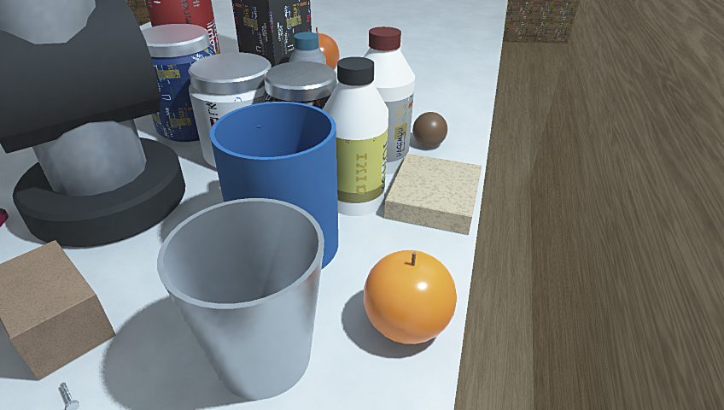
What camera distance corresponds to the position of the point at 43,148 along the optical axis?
0.36m

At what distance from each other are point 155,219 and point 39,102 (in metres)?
0.13

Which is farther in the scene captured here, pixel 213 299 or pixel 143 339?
pixel 143 339

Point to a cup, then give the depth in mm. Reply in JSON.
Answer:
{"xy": [245, 270], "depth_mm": 300}

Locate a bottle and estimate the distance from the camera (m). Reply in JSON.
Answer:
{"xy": [359, 137], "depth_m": 0.378}

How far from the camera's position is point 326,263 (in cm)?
37.3

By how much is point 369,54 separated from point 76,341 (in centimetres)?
32.7

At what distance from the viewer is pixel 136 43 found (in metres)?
0.35

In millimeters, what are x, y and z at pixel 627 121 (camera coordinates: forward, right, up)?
(882, 510, 160)

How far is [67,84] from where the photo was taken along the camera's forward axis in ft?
1.07

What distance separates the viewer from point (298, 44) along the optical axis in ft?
1.81

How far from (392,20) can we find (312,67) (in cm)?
58.3

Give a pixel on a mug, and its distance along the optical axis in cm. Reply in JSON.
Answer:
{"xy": [284, 173], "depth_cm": 30.2}

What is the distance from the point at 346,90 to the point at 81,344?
0.26 meters

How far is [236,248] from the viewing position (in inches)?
11.44

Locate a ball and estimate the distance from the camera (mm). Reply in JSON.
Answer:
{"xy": [429, 129], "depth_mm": 504}

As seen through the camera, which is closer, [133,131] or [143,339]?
[143,339]

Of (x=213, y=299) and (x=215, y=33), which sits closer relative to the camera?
(x=213, y=299)

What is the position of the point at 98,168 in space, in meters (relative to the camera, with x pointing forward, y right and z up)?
(0.379, -0.217, 0.030)

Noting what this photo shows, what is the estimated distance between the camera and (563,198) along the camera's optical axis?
1341mm

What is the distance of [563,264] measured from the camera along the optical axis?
3.922ft
